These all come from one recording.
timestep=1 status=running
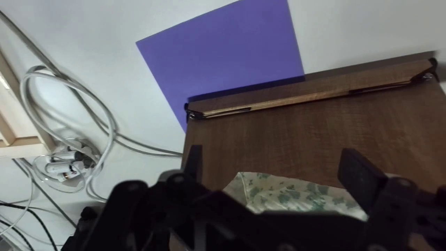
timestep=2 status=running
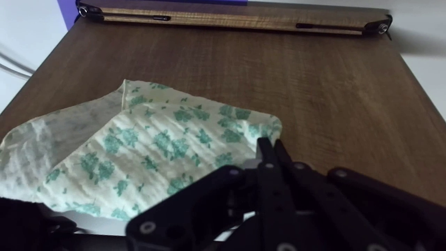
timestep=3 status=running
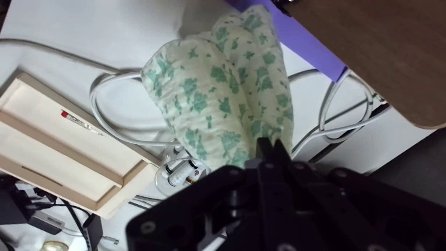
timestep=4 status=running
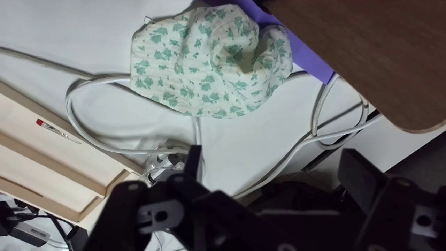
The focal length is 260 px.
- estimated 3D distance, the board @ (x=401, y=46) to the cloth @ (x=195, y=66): 25.9 centimetres
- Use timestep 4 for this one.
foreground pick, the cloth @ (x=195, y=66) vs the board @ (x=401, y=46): the board
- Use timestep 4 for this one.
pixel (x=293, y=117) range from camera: 47.7 centimetres
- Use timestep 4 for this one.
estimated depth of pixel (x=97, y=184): 51.3 centimetres
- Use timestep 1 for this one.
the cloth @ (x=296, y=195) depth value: 31.7 centimetres
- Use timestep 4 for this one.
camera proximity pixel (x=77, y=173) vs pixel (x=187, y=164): pixel (x=187, y=164)
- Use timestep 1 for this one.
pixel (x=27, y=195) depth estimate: 75.8 centimetres
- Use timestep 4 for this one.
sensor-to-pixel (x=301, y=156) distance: 53.6 centimetres
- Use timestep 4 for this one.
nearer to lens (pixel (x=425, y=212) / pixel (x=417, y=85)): pixel (x=425, y=212)
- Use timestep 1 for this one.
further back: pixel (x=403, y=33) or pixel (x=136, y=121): pixel (x=136, y=121)
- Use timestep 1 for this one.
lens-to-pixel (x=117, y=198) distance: 10.0 centimetres
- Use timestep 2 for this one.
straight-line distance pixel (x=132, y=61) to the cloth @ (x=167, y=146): 13.5 centimetres
